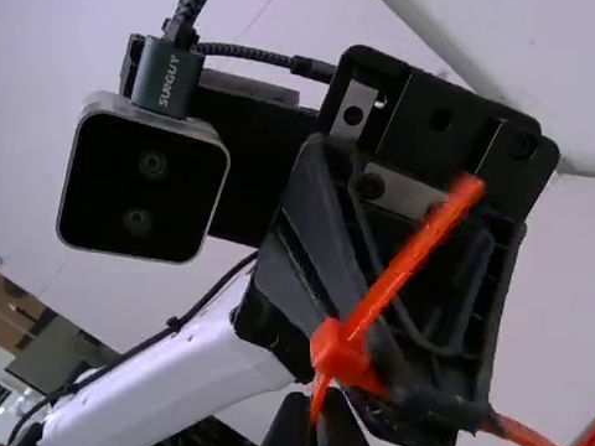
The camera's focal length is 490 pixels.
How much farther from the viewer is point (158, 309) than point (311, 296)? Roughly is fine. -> 0.75 metres
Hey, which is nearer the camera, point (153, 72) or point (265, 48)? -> Point (153, 72)
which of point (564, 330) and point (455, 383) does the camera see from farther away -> Point (564, 330)
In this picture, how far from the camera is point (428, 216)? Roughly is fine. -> 0.13 metres
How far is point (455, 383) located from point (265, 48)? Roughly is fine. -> 0.80 metres
